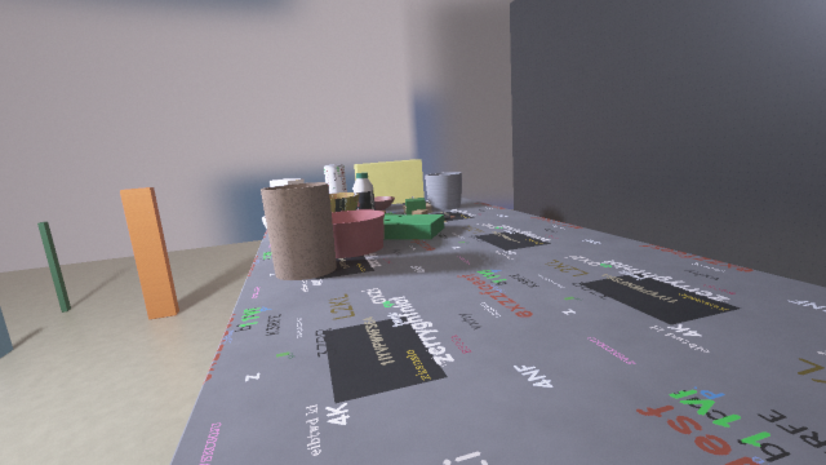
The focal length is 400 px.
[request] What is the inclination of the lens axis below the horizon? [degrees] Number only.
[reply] 12
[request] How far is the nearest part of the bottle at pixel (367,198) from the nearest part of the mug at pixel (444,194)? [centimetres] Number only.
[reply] 14.0
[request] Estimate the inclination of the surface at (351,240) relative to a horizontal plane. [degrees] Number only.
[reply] 83
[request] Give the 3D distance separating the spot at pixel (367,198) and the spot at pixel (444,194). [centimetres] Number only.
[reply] 19.6
